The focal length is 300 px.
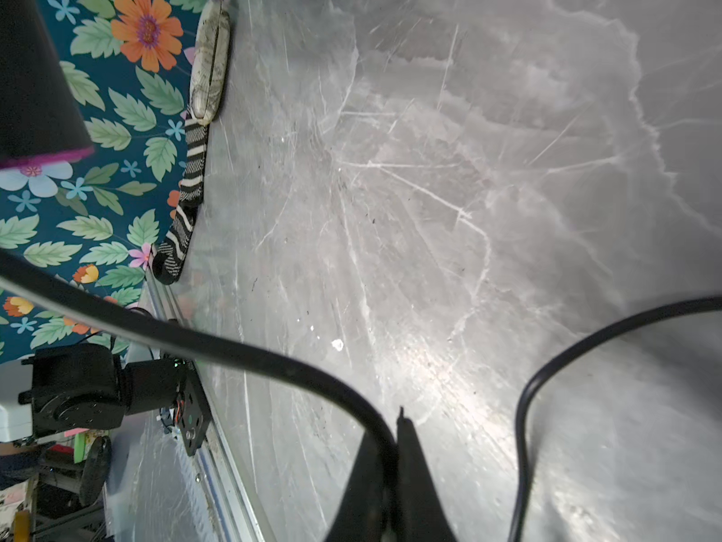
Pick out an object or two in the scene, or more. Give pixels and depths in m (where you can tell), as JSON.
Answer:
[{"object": "pale pouch", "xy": [210, 61], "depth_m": 0.425}, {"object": "cord", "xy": [215, 344]}]

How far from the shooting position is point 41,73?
0.464 ft

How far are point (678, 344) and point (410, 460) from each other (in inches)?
4.74

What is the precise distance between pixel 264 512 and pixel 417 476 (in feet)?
1.038

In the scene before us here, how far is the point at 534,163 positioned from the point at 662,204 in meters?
0.056

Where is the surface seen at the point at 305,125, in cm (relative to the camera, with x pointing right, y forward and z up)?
(-5.4, 30.3, 13.5)

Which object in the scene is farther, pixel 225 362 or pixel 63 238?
pixel 63 238

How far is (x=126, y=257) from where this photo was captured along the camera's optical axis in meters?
0.648

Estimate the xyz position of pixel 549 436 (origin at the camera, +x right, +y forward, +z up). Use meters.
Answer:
(0.090, 0.141, -0.073)

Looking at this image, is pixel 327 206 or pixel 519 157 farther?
pixel 327 206

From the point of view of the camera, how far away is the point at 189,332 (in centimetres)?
6.5

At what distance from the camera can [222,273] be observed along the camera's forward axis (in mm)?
414

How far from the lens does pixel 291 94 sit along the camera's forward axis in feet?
1.069

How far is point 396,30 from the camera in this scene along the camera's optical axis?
0.739ft

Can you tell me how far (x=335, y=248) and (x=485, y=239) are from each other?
5.09 inches

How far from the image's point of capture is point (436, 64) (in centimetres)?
19.9

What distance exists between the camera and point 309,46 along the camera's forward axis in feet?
1.009

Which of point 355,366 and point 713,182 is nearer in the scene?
point 713,182
